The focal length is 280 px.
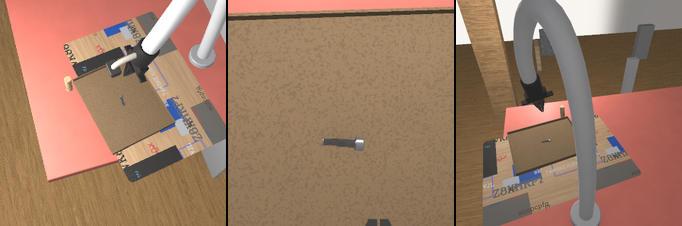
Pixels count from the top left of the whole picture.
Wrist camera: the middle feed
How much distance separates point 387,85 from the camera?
25.4cm

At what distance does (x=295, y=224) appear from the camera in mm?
257

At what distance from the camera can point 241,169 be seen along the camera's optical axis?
0.25m

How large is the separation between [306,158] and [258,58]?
0.10 m

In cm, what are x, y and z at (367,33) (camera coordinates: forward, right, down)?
(25.0, 2.4, -7.0)

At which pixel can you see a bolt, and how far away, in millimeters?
[346, 143], 247 millimeters

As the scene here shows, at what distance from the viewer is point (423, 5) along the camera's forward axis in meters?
0.26

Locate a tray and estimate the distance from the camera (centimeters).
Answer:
(275, 117), 25.0 centimeters

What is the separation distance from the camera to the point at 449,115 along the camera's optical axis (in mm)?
260

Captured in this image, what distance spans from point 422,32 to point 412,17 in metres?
0.02

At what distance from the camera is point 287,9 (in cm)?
24.8

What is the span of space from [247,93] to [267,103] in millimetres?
18

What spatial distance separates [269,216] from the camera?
0.838 ft

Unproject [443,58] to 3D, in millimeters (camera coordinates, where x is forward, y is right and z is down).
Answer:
(256, 97, -51)

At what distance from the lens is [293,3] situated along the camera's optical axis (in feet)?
0.81
